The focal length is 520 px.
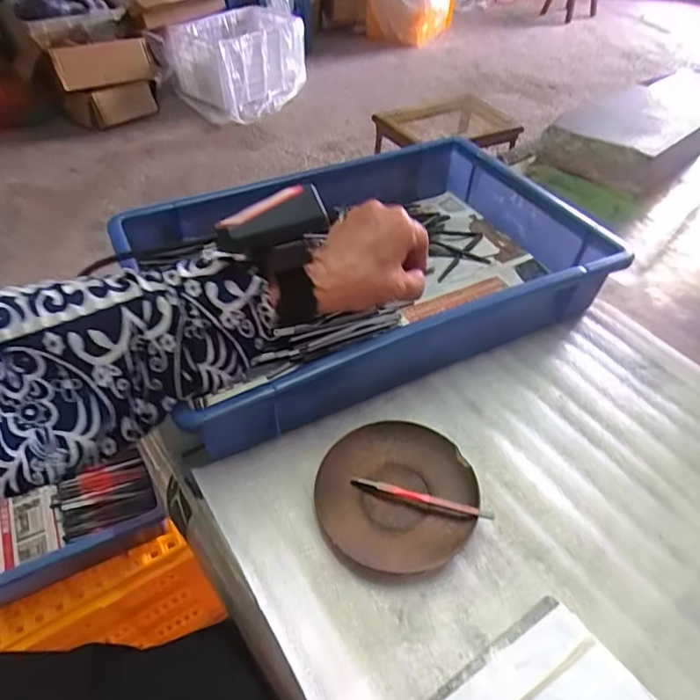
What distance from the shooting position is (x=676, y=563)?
1.158 feet

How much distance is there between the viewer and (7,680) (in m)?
0.324

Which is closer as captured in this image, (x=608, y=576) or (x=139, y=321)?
(x=139, y=321)

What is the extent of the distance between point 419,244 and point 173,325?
0.196 m

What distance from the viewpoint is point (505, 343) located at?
49.1cm

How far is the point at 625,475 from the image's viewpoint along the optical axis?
397mm

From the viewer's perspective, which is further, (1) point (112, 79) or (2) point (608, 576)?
(1) point (112, 79)

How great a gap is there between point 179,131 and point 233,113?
0.240 metres

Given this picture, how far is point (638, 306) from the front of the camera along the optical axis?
53.7cm

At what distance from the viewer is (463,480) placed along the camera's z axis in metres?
0.387

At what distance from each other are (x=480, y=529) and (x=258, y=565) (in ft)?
0.512

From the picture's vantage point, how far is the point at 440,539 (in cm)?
35.5

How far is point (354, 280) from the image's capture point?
0.357 m

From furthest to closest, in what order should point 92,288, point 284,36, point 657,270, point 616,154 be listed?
point 284,36 → point 616,154 → point 657,270 → point 92,288

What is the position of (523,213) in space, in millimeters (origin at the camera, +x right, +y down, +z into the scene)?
(193, -152, 574)

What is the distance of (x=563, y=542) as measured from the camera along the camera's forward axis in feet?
1.177

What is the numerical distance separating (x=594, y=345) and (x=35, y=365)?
45.8 cm

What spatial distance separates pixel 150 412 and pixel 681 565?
37.4 cm

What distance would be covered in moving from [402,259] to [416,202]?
0.967 feet

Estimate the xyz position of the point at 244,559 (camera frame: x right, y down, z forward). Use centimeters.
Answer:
(-6.8, 13.5, 33.2)

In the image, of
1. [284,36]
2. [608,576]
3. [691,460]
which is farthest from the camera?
[284,36]

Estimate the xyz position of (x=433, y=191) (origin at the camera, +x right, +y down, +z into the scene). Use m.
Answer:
(0.109, -0.208, 0.677)
